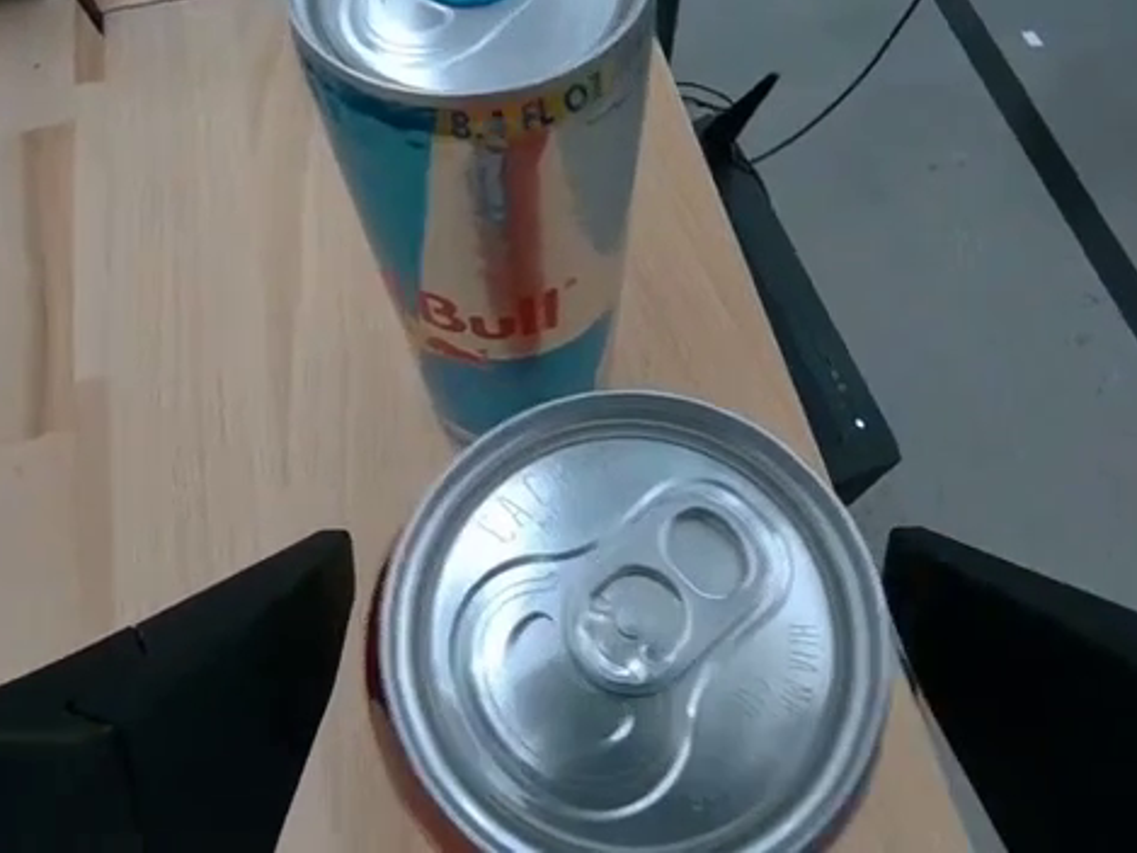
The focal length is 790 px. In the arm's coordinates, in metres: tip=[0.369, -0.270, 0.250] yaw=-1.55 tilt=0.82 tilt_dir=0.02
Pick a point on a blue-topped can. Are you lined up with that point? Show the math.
Blue-topped can: at (476, 76)
Going straight down, the gripper lands at: (630, 557)
Error right in the picture ≈ -0.021 m
Error up in the picture ≈ 0.051 m
Picture right, in the arm's axes = (cos(yaw), sin(yaw)) = (cos(-1.55), sin(-1.55)) = (0.021, -1.000)
Picture up, in the arm's axes = (-sin(yaw), cos(yaw)) = (1.000, 0.021)
Move = error right · picture right + error up · picture up = -0.021 · (0.021, -1.000) + 0.051 · (1.000, 0.021) = (0.051, 0.022) m
New position = tip + move = (0.369, -0.270) + (0.051, 0.022) = (0.420, -0.248) m
Distance to move = √(0.051² + 0.022²) = 0.056 m
Lined up (within 0.02 m)? 0.056 ≥ 0.02, so no
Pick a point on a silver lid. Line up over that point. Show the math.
Silver lid: at (638, 655)
Going straight down, the gripper lands at: (630, 557)
Error right in the picture ≈ -0.002 m
Error up in the picture ≈ -0.017 m
Picture right, in the arm's axes = (cos(yaw), sin(yaw)) = (cos(-1.55), sin(-1.55)) = (0.021, -1.000)
Picture up, in the arm's axes = (-sin(yaw), cos(yaw)) = (1.000, 0.021)
Move = error right · picture right + error up · picture up = -0.002 · (0.021, -1.000) + (-0.017) · (1.000, 0.021) = (-0.017, 0.002) m
New position = tip + move = (0.369, -0.270) + (-0.017, 0.002) = (0.352, -0.268) m
Distance to move = √((-0.017)² + 0.002²) = 0.017 m
Lined up before moving (within 0.02 m)? 0.017 < 0.02, so yes
